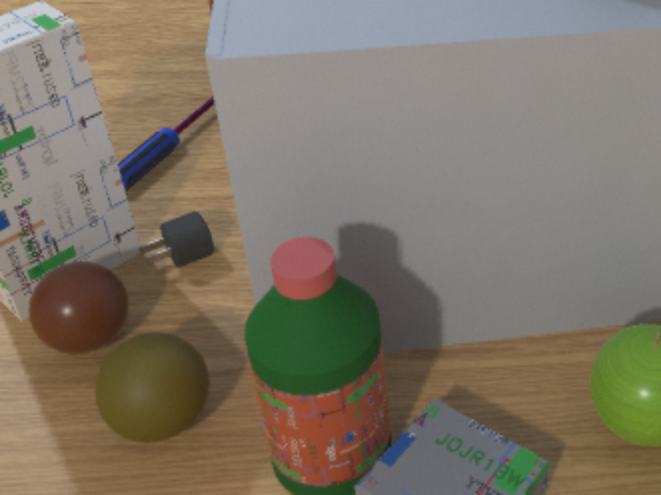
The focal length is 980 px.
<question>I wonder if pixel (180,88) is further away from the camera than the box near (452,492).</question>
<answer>yes</answer>
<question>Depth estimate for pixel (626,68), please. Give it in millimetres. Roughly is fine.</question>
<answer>495 mm</answer>
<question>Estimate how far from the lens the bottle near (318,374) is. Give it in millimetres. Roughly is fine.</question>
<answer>492 mm</answer>
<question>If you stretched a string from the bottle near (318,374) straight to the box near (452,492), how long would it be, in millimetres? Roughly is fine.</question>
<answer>100 mm</answer>
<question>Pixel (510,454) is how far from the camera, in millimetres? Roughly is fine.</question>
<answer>535 mm</answer>
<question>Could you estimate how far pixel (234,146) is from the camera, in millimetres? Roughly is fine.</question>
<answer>525 mm</answer>
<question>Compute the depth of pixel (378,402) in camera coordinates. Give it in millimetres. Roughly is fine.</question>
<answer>534 mm</answer>
